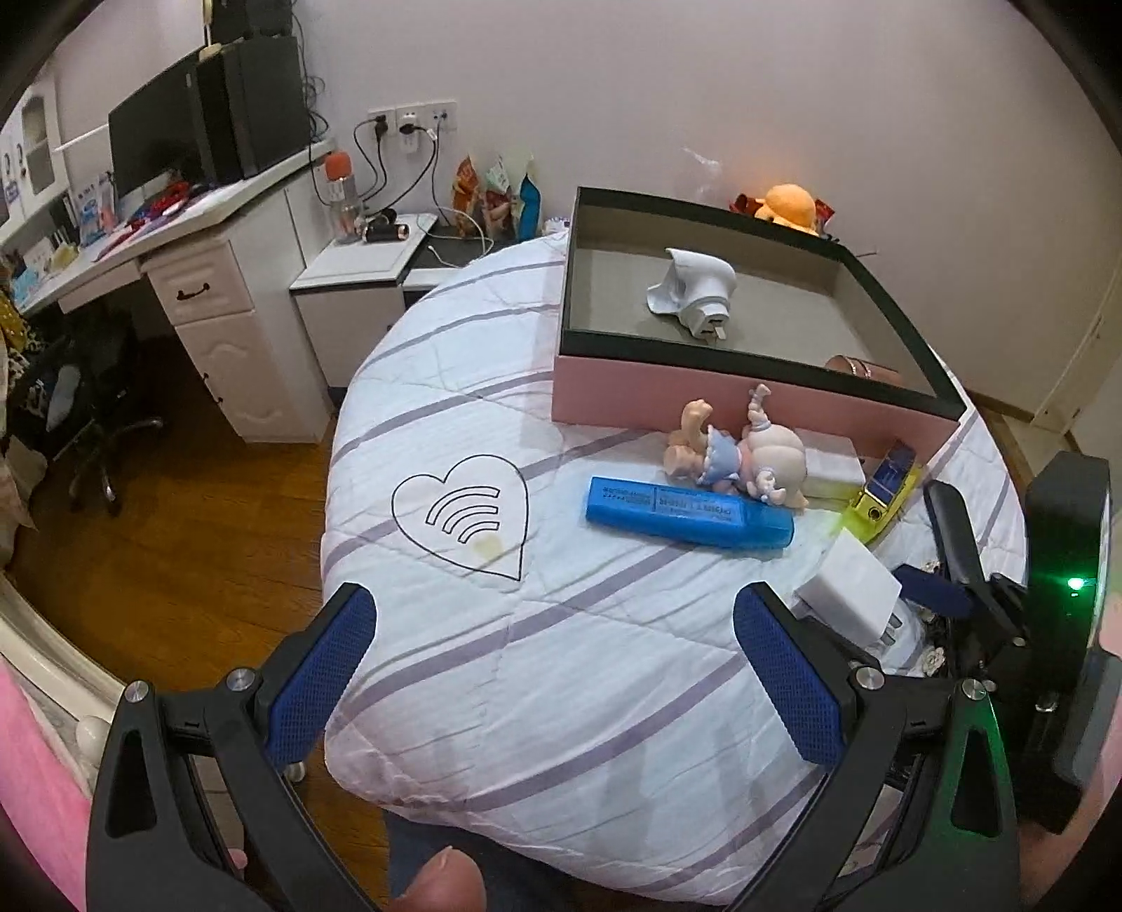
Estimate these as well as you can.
After turning this image 90 degrees to the right, is the baby doll in the top or bottom half?
Answer:
Bottom.
Would the copper cylinder at [860, 369] appear on the right or left if this photo were shown unmirrored?
Answer:
Right.
